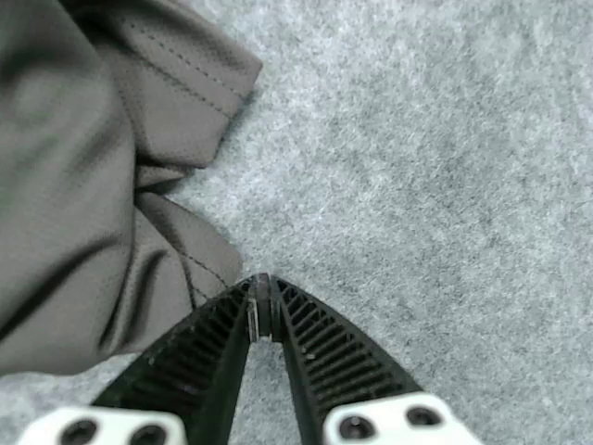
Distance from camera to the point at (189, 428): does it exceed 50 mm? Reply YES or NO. YES
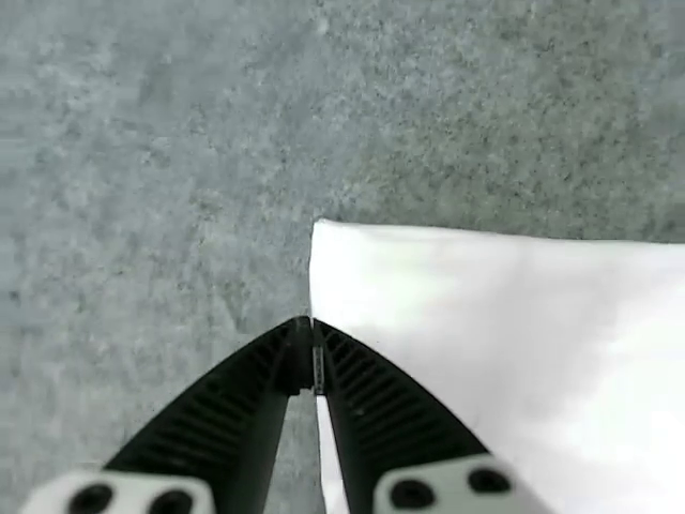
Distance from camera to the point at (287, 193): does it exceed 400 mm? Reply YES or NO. NO
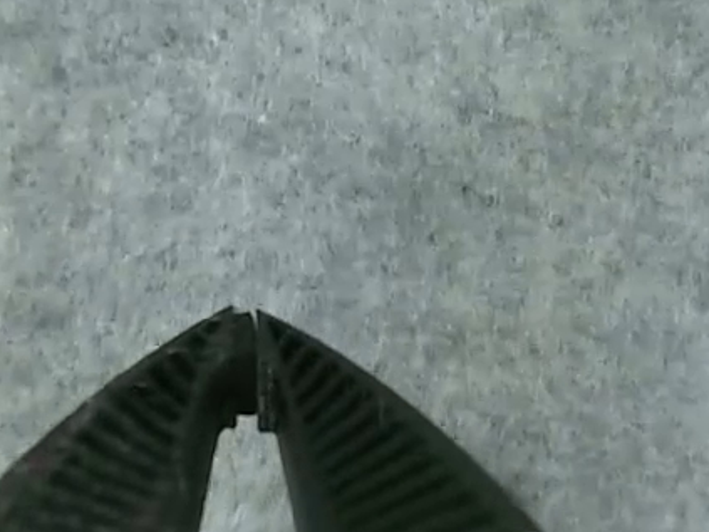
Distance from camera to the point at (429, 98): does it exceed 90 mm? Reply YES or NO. YES
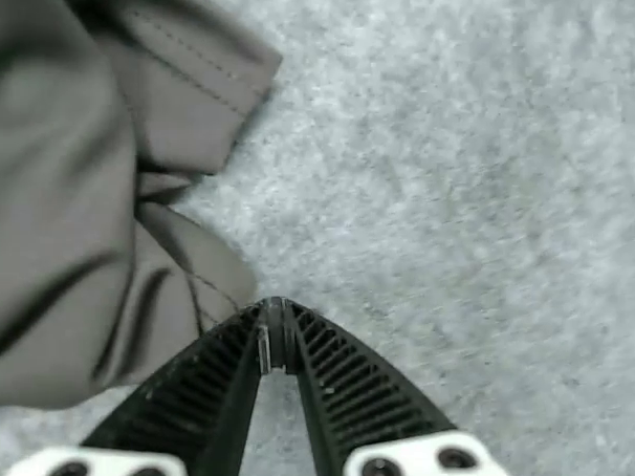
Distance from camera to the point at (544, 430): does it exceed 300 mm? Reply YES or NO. NO
